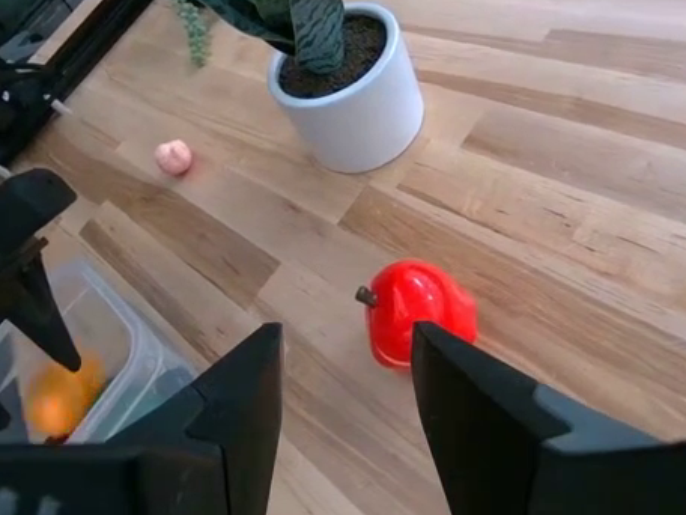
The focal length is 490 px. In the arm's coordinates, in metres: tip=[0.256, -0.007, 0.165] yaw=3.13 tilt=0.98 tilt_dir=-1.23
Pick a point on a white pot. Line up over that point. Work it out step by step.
White pot: pixel (360, 124)
Spot straight below the gripper: (487, 455)
Gap right in the image ≈ -0.036 m
Gap up in the image ≈ 0.201 m
Image right, in the arm's axes = (cos(yaw), sin(yaw)) = (cos(3.13), sin(3.13)) = (-1.000, 0.012)
Image up, in the arm's axes = (-sin(yaw), cos(yaw)) = (-0.012, -1.000)
Move = gap right · image right + gap up · image up = -0.036 · (-1.000, 0.012) + 0.201 · (-0.012, -1.000) = (0.034, -0.201) m
Target = tip + move = (0.256, -0.007) + (0.034, -0.201) = (0.290, -0.208) m
Distance to move = √(0.034² + (-0.201)²) = 0.204 m
Lined up before the move (within 0.02 m)? 0.204 ≥ 0.02, so no
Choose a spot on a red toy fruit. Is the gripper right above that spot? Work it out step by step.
Red toy fruit: pixel (412, 295)
Spot straight below the gripper: (487, 455)
Gap right in the image ≈ -0.016 m
Gap up in the image ≈ 0.071 m
Image right, in the arm's axes = (cos(yaw), sin(yaw)) = (cos(3.13), sin(3.13)) = (-1.000, 0.012)
Image up, in the arm's axes = (-sin(yaw), cos(yaw)) = (-0.012, -1.000)
Move = gap right · image right + gap up · image up = -0.016 · (-1.000, 0.012) + 0.071 · (-0.012, -1.000) = (0.015, -0.071) m
Target = tip + move = (0.256, -0.007) + (0.015, -0.071) = (0.271, -0.078) m
Distance to move = √(0.015² + (-0.071)²) = 0.073 m
Lined up (within 0.02 m)? 0.073 ≥ 0.02, so no
